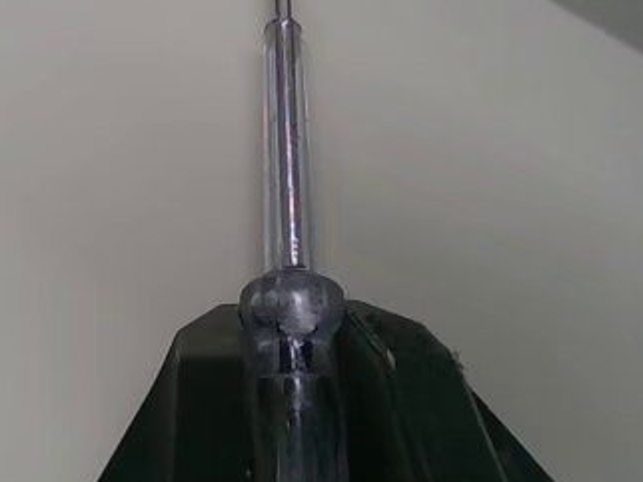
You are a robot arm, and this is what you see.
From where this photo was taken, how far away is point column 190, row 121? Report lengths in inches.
4.4 in.

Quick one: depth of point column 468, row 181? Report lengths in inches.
4.4 in.

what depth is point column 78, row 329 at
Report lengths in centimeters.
10.1 cm.

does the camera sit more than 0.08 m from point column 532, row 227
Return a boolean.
True

